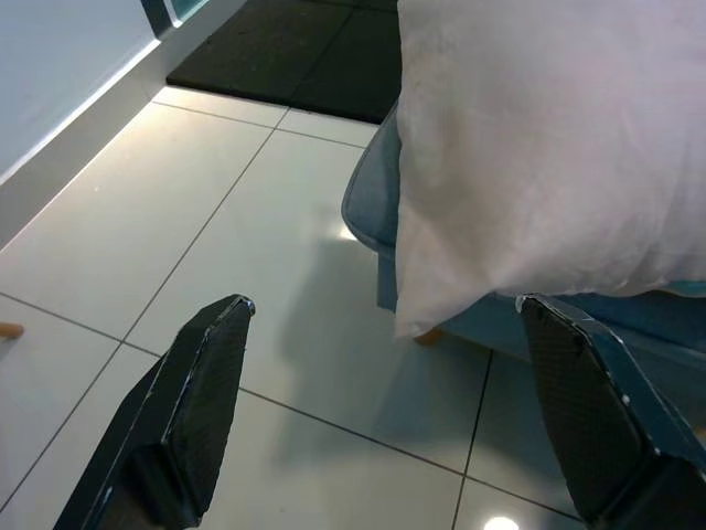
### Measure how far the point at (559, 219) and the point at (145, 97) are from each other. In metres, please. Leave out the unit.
1.171

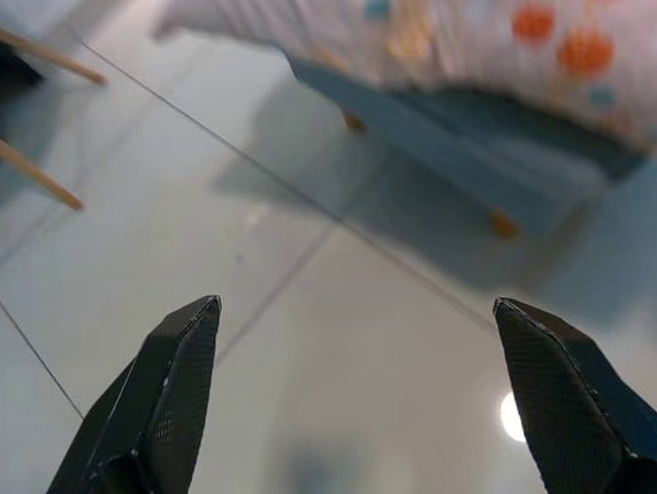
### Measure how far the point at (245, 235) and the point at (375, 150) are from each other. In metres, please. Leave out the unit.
0.308

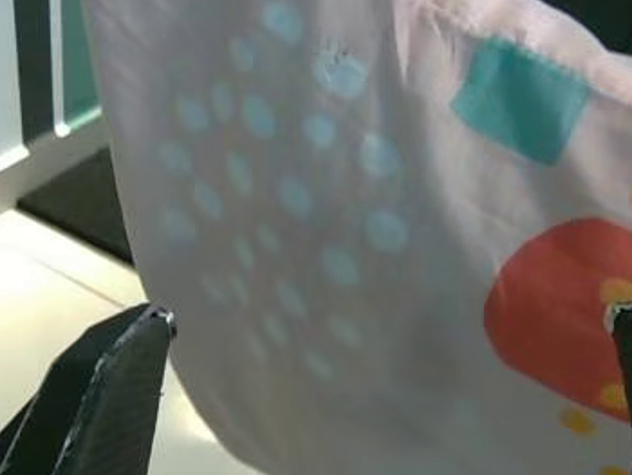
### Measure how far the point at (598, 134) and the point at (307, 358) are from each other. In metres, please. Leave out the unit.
0.161

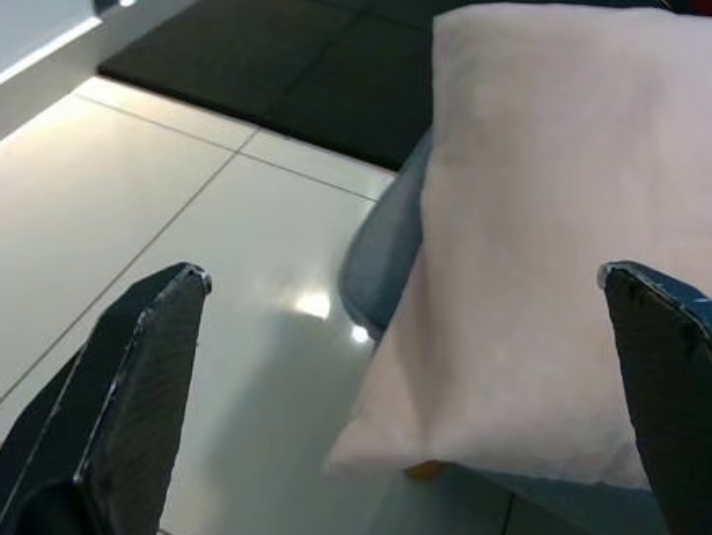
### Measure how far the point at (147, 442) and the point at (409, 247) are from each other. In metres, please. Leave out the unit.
0.391

